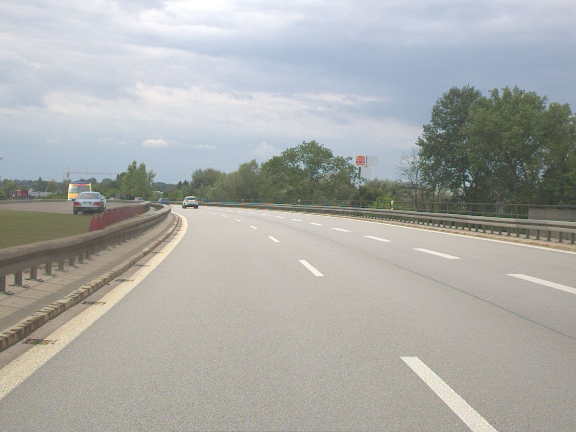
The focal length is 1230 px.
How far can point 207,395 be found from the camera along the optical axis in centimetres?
923

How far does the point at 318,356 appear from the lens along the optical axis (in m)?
11.5

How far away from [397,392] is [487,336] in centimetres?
371

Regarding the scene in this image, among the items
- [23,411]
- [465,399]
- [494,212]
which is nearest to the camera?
[23,411]

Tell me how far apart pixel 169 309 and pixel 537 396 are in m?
7.83

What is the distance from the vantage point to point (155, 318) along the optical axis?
49.8 ft

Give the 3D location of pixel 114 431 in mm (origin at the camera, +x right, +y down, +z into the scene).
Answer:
(-1103, 1364, 7843)

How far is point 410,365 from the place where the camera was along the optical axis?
35.6 ft

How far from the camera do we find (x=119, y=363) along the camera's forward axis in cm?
1096

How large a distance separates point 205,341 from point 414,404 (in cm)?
417

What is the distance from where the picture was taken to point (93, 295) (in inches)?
705

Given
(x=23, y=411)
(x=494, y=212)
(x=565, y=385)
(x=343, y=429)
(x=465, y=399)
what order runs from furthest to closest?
1. (x=494, y=212)
2. (x=565, y=385)
3. (x=465, y=399)
4. (x=23, y=411)
5. (x=343, y=429)

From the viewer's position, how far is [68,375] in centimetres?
1021

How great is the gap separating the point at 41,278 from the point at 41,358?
25.0 feet

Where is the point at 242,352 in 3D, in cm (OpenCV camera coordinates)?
(-44, 130, 1182)

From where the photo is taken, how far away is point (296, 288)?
19.7 meters

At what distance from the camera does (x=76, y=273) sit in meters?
20.9

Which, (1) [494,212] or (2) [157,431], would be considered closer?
(2) [157,431]

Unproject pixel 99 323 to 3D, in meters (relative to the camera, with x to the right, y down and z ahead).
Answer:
(-2.22, 1.25, 14.47)

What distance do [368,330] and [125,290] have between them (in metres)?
6.78

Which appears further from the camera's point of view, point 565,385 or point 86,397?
point 565,385

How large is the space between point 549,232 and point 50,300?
1085 inches
